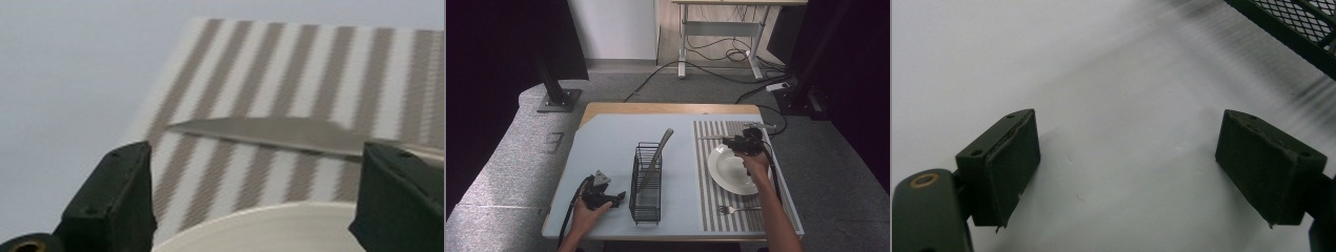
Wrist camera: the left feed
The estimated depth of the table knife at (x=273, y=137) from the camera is 22.3 cm.
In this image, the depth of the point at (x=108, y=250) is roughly 6.7 cm.
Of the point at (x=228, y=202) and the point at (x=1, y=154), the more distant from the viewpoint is the point at (x=1, y=154).
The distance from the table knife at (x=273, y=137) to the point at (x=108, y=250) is 16.3 cm.
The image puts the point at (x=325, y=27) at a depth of 26.8 cm.
